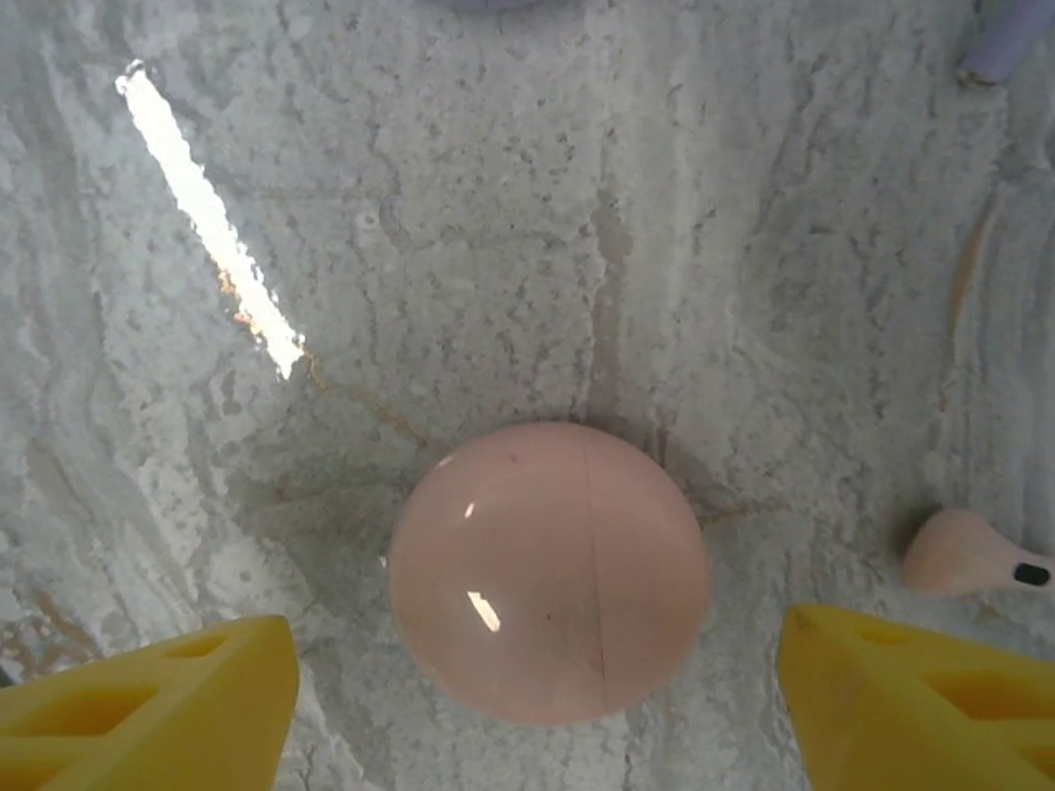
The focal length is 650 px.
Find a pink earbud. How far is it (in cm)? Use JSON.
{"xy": [973, 552], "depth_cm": 10.4}
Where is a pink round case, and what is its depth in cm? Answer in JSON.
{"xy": [549, 569], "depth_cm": 9.6}
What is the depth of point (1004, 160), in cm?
9.6
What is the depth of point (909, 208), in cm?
9.8
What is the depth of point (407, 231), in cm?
9.7
